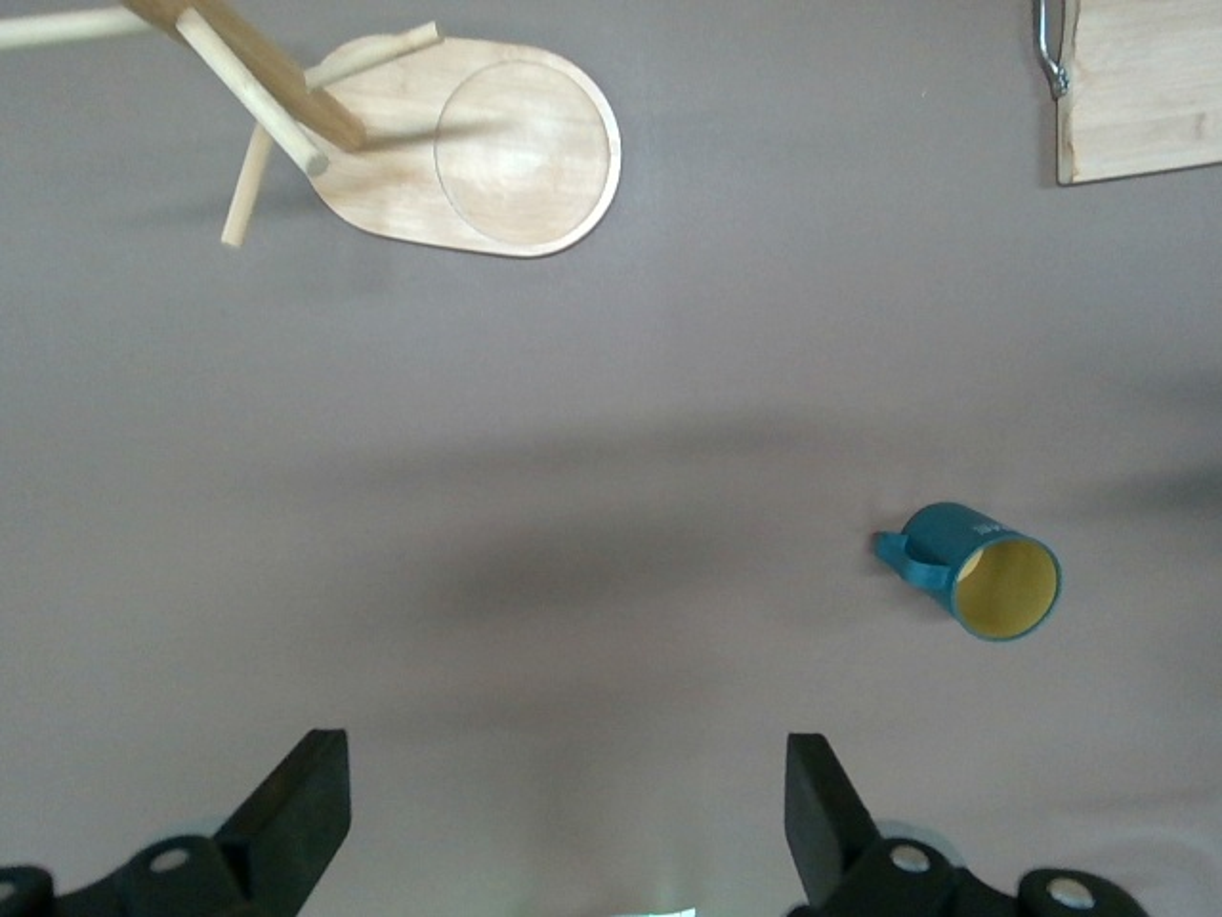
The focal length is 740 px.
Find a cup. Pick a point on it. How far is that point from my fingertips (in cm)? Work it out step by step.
Where the fingertips would meet: at (570, 746), depth ≈ 16.4 cm
Cup: at (990, 574), depth ≈ 55.4 cm
Ahead = object depth − fingertip depth = 55.4 − 16.4 = 39.0 cm
Right of the fingertips ≈ 29.1 cm
Down from the fingertips ≈ 1.8 cm
Total distance = √(ahead² + right² + down²) = √(39.0² + 29.1² + 1.8²) = 48.7 cm
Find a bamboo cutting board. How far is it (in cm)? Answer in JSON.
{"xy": [1138, 113], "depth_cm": 52.2}
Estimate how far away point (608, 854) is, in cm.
65.6
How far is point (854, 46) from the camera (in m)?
0.514
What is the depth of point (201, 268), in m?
0.517
